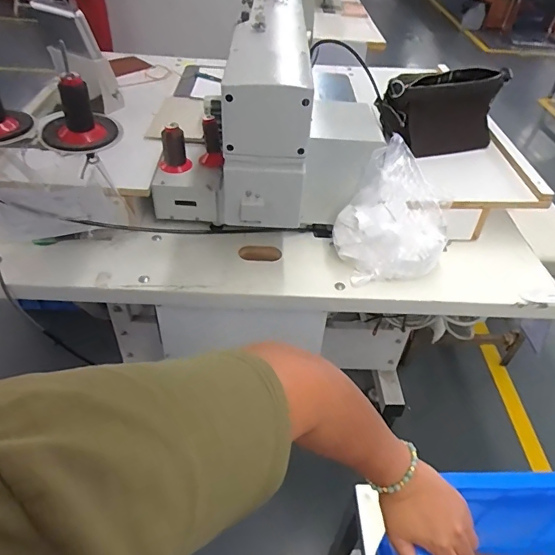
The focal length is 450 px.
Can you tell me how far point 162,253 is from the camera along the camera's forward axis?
0.95 metres

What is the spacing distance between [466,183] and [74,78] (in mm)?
908

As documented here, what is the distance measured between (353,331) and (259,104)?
0.78m

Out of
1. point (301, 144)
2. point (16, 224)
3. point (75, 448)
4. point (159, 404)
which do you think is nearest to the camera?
point (75, 448)

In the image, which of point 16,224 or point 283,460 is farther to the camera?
point 16,224

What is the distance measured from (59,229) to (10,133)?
0.786 feet

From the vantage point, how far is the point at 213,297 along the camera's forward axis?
34.01 inches

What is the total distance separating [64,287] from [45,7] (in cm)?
69.1

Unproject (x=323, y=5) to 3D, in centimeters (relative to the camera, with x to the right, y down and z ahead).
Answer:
(24.4, -143.0, 238.1)

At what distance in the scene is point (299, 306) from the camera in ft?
2.95

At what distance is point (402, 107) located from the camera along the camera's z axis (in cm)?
104.0

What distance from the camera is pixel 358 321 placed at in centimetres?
127.5

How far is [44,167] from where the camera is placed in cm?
84.4

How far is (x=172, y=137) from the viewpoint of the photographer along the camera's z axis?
3.143 ft

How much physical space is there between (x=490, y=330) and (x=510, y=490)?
1.14 meters

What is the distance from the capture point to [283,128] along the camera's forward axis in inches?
27.67

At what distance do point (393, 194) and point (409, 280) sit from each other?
6.94 inches

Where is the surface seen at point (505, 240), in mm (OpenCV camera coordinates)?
(539, -87, 1071)

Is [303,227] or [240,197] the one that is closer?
[240,197]

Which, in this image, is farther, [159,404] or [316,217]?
[316,217]

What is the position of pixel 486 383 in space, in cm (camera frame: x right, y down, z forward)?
(71.7, 36.4, 155.1)

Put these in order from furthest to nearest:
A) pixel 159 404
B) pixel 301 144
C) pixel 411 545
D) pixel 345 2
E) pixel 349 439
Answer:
pixel 345 2
pixel 301 144
pixel 411 545
pixel 349 439
pixel 159 404

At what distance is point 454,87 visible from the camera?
104.9cm
